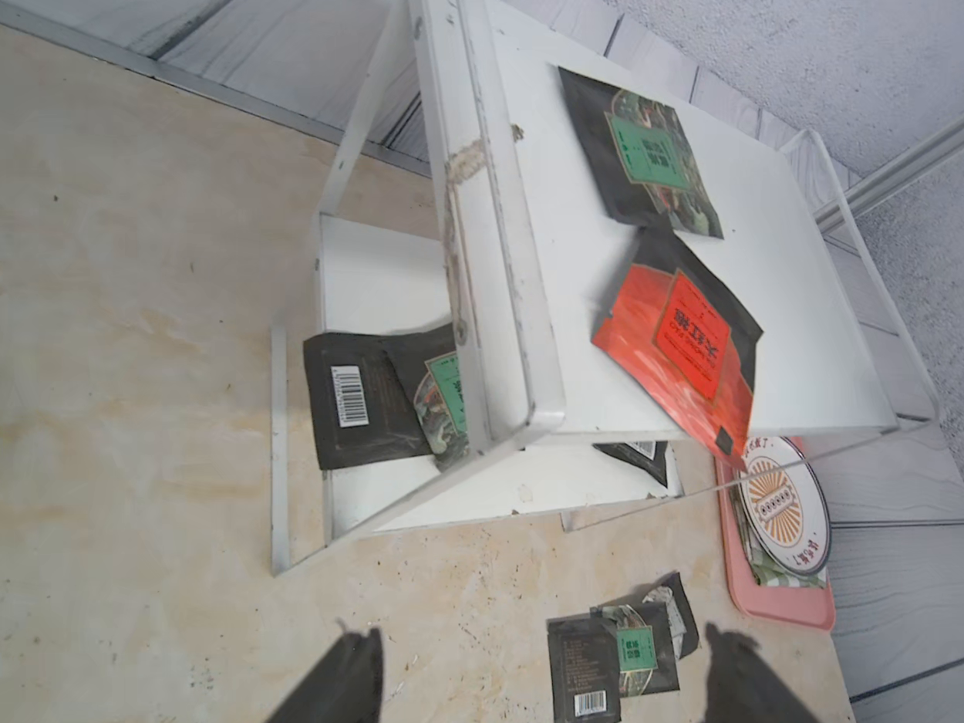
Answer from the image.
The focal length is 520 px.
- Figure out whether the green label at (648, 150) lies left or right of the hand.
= right
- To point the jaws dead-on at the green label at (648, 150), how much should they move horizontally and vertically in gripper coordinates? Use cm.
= right: 6.0, up: 5.7
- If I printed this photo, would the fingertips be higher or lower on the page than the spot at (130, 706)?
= higher
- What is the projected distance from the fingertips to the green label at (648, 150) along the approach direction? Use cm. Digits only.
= 20.4
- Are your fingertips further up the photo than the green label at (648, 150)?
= no
